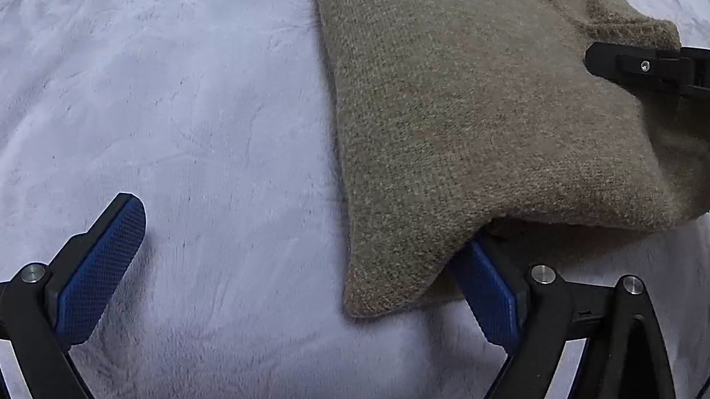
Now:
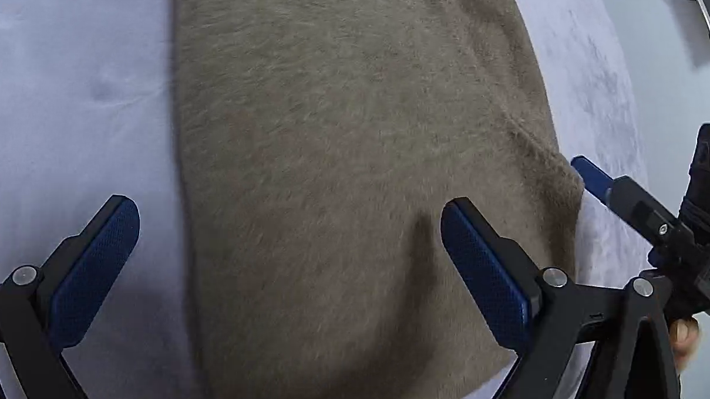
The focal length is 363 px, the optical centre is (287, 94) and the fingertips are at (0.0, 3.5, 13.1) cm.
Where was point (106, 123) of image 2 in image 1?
[268, 41]
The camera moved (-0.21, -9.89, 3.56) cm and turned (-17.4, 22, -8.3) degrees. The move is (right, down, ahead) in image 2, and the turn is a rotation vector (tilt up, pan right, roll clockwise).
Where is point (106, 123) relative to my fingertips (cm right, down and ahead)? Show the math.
Same point in image 1: (268, 41)
Lens distortion: large, but it mostly cancels out here
Without the rotation = (268, 41) rotated by (17.4, -22, 8.3) degrees = (126, -109)
Shift in y = -109 − 123 = -232 px
Pixels from centre = -109 − 94 = -203 px
Depth = (focal length × move down − pixels from centre × move ahead) / shift = (363 × (-9.89) − (-203) × 3.56) / (-232) = (-3590.07 − (-722.68)) / (-232) = -2867.39 / (-232) = 12.4 cm
Right of the camera ≈ -6.8 cm
Down from the camera ≈ 1.1 cm
From the fingertips = (right, down, depth) − fingertips = (-6.8, 1.1, 12.4) − (0.0, 3.5, 13.1) = (-6.8, -2.4, -0.7) cm
Is that point where the fingertips would close? no
